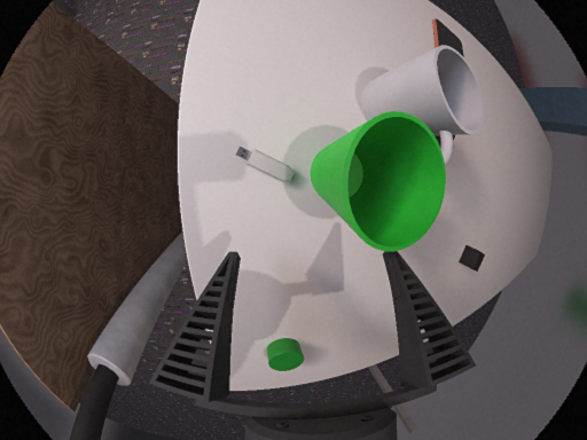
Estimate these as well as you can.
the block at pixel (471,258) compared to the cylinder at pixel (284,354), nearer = the cylinder
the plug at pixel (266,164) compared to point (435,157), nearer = point (435,157)
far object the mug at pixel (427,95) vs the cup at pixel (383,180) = the cup
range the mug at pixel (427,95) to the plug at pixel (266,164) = 5.2 inches
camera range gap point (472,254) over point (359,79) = 3.3 inches
